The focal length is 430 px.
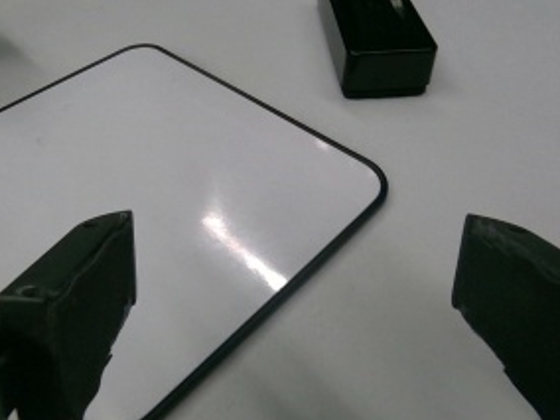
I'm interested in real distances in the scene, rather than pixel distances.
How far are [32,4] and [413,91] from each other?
0.319 metres

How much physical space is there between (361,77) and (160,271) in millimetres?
149

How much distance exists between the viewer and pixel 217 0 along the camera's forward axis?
1.083 ft

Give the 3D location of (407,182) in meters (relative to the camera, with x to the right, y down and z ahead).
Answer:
(0.058, -0.013, 0.202)

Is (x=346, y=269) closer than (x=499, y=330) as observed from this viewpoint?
No

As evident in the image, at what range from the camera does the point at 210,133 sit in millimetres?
224

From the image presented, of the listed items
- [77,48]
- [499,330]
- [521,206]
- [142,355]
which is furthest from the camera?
[77,48]

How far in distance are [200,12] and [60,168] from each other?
7.00 inches

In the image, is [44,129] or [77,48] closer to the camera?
[44,129]

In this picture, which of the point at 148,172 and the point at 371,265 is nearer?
the point at 371,265

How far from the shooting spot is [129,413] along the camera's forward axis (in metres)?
0.137

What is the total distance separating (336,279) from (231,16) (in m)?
0.230

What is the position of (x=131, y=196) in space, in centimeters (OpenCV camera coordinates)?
(-7.0, -0.6, 19.7)

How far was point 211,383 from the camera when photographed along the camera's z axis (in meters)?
0.144

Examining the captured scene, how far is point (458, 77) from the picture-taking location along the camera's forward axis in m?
0.255

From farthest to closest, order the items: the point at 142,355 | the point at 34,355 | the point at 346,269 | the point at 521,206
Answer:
the point at 521,206, the point at 346,269, the point at 142,355, the point at 34,355

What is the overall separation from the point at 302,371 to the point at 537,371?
0.276 feet

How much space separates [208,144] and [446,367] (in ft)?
0.475

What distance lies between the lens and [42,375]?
6.4 centimetres

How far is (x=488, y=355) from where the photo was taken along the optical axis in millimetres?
151

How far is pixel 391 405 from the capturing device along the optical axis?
5.52 inches

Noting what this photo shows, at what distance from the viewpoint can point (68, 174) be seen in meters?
0.207

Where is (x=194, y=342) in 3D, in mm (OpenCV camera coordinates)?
(-31, 47, 152)
